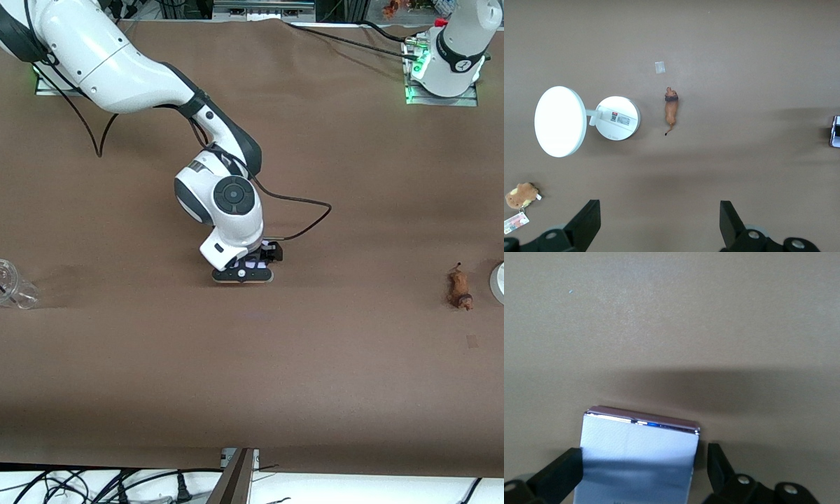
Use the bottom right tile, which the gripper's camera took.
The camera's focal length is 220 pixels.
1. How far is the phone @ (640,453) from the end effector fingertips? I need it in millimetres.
about 27 millimetres
